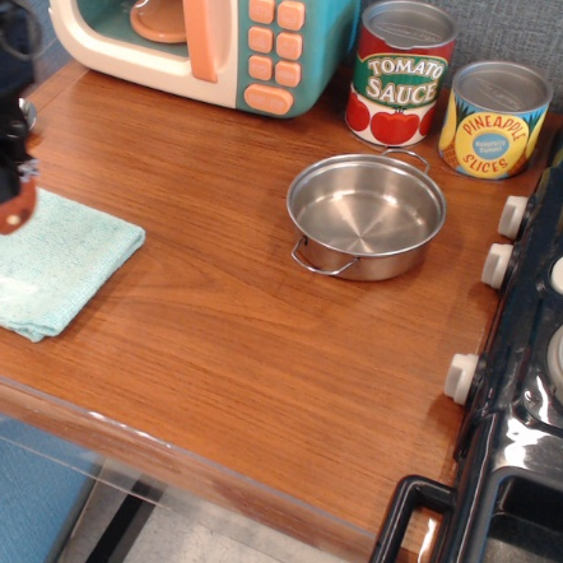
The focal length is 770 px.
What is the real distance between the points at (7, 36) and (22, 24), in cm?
1.0
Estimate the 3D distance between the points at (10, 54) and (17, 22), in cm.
1.7
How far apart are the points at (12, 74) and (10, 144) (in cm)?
3.6
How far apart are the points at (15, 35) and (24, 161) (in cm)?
6.4
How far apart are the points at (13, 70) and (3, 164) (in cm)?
4.9
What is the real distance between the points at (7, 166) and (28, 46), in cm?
6.3
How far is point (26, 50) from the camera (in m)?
0.40
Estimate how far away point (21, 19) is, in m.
0.39
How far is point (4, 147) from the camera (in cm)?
40.1
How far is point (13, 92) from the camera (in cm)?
40.5
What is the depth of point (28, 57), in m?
0.41
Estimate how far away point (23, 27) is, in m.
0.39
